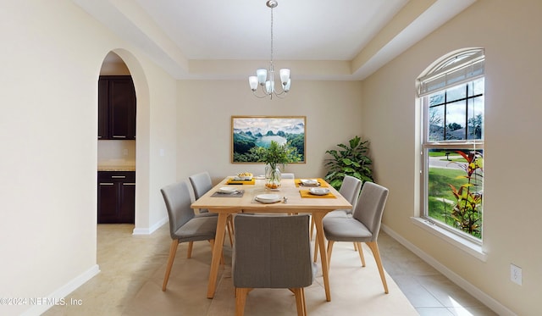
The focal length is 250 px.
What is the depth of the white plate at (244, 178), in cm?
335.9
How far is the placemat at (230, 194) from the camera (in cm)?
240.1
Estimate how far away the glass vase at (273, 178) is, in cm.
271.3
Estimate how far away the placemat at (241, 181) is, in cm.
316.8
